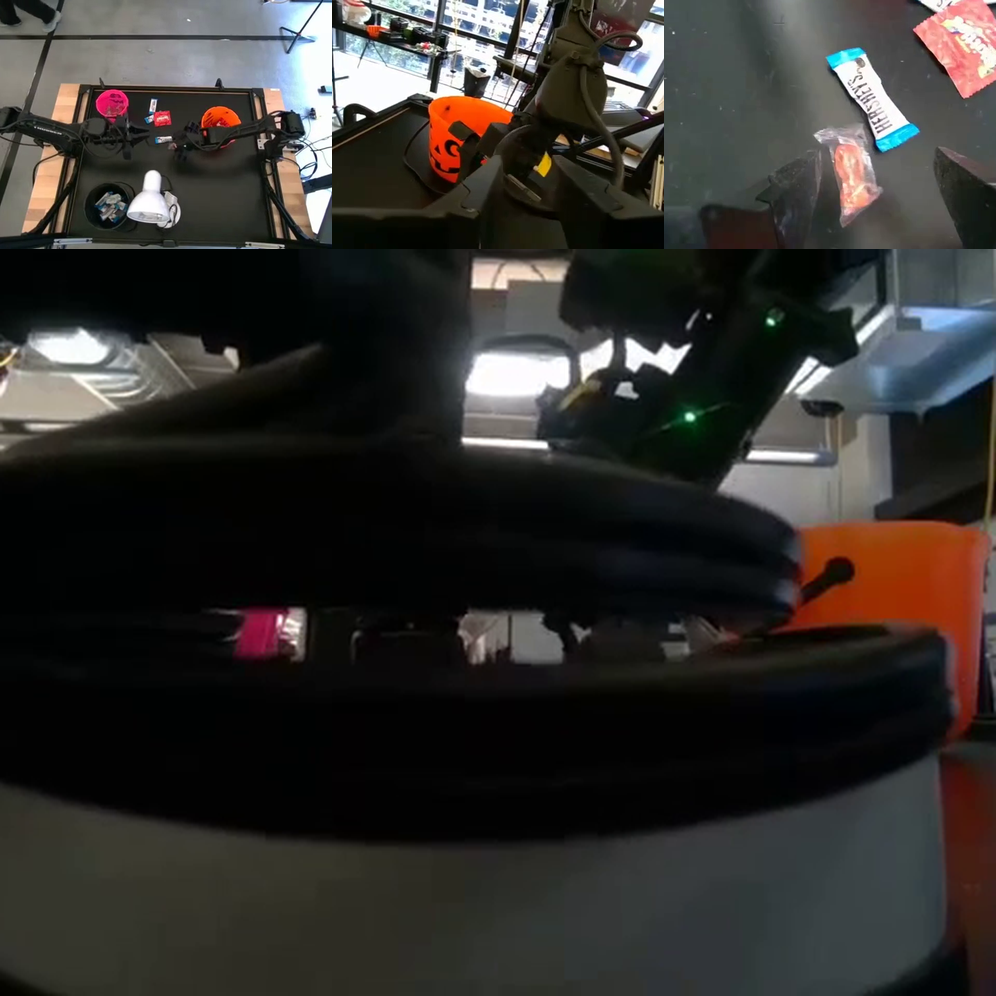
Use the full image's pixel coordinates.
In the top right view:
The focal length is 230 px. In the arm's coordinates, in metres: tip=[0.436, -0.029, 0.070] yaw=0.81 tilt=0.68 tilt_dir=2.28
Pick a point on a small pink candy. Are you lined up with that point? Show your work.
Small pink candy: at (853, 172)
Going straight down, the gripper lands at: (862, 174)
Error right in the picture ≈ -0.007 m
Error up in the picture ≈ 0.000 m
Picture right, in the arm's axes = (cos(yaw), sin(yaw)) = (cos(0.81), sin(0.81)) = (0.689, 0.724)
Picture up, in the arm's axes = (-sin(yaw), cos(yaw)) = (-0.724, 0.689)
Move = error right × picture right + error up × picture up = -0.007 × (0.689, 0.724) + 0.000 × (-0.724, 0.689) = (-0.005, -0.005) m
Target = tip + move = (0.436, -0.029) + (-0.005, -0.005) = (0.431, -0.034) m
Length of the move = √((-0.005)² + (-0.005)²) = 0.007 m
Lined up (within 0.02 m)? 0.007 < 0.02, so yes
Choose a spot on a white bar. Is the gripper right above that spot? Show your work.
White bar: at (873, 100)
Going straight down, the gripper lands at: (862, 174)
Error right in the picture ≈ 0.008 m
Error up in the picture ≈ 0.058 m
Picture right, in the arm's axes = (cos(yaw), sin(yaw)) = (cos(0.81), sin(0.81)) = (0.689, 0.724)
Picture up, in the arm's axes = (-sin(yaw), cos(yaw)) = (-0.724, 0.689)
Move = error right × picture right + error up × picture up = 0.008 × (0.689, 0.724) + 0.058 × (-0.724, 0.689) = (-0.036, 0.046) m
Target = tip + move = (0.436, -0.029) + (-0.036, 0.046) = (0.400, 0.017) m
Length of the move = √((-0.036)² + 0.046²) = 0.058 m
Lined up (within 0.02 m)? 0.058 ≥ 0.02, so no
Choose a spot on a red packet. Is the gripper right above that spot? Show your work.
Red packet: at (972, 42)
Going straight down, the gripper lands at: (862, 174)
Error right in the picture ≈ 0.104 m
Error up in the picture ≈ 0.121 m
Picture right, in the arm's axes = (cos(yaw), sin(yaw)) = (cos(0.81), sin(0.81)) = (0.689, 0.724)
Picture up, in the arm's axes = (-sin(yaw), cos(yaw)) = (-0.724, 0.689)
Move = error right × picture right + error up × picture up = 0.104 × (0.689, 0.724) + 0.121 × (-0.724, 0.689) = (-0.016, 0.159) m
Target = tip + move = (0.436, -0.029) + (-0.016, 0.159) = (0.420, 0.130) m
Length of the move = √((-0.016)² + 0.159²) = 0.160 m
Lined up (within 0.02 m)? 0.160 ≥ 0.02, so no
